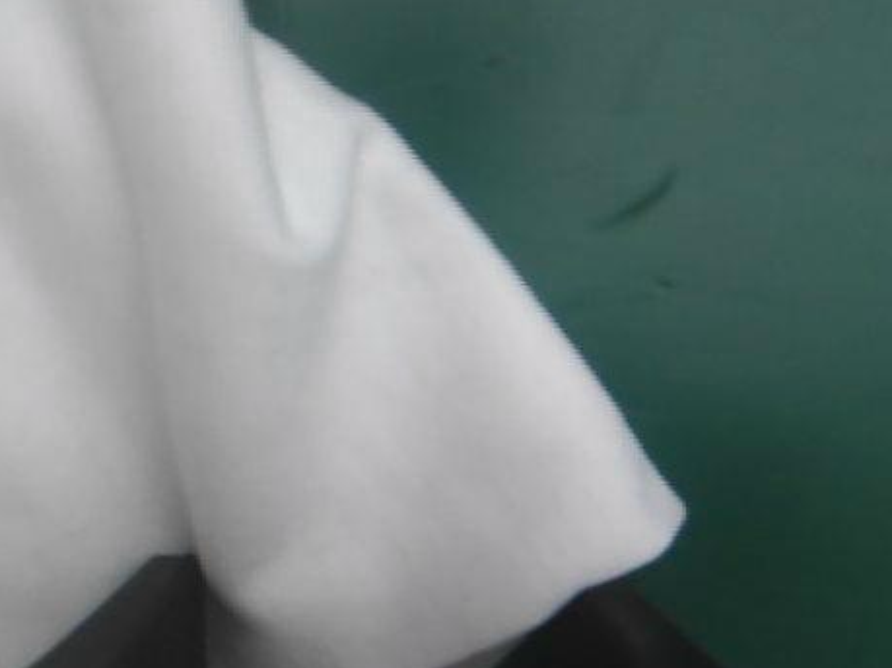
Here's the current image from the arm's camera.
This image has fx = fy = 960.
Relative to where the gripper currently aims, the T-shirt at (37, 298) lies 3.8 cm left and 4.3 cm up.
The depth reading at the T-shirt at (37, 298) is 10.7 cm.
